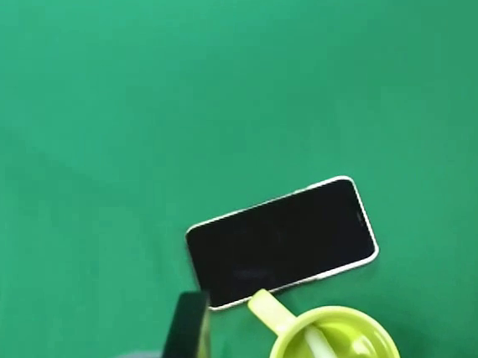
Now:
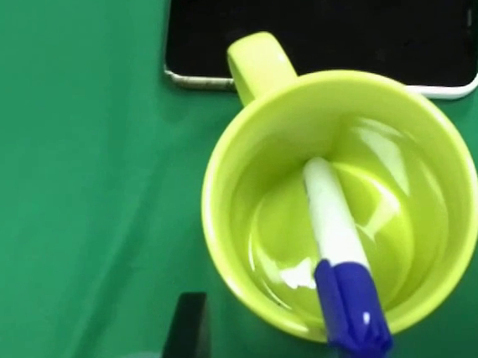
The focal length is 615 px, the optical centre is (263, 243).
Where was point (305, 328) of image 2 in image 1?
out of view
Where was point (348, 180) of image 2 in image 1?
[328, 334]
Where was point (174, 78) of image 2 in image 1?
[213, 308]
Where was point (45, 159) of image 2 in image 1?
out of view
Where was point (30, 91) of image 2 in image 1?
[133, 344]
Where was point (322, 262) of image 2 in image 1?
out of view
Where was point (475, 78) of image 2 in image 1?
[375, 248]
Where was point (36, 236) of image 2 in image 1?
out of view
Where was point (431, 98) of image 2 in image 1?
[356, 266]
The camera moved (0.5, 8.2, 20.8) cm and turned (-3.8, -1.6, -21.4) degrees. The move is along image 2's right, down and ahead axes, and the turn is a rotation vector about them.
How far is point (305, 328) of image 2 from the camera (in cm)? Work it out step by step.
Same point in image 1: out of view, so can't triangulate
Estimated depth ~ 18.0 cm
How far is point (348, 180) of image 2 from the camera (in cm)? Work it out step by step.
Same point in image 1: (328, 334)
Lens distortion: small
Corrected for the turn = (328, 334) rotated by (3.8, 1.6, 21.4) degrees = (314, 314)
Disparity in y = 314 - 180 = 134 px
Pixels from centre = 314 - 243 = 71 px
Depth = (focal length * move down - pixels from centre * move ahead) / disparity = (615 * 8.2 - 71 * 20.8) / 134 = (5043 - 1476.8) / 134 = 3566.2 / 134 = 26.6 cm
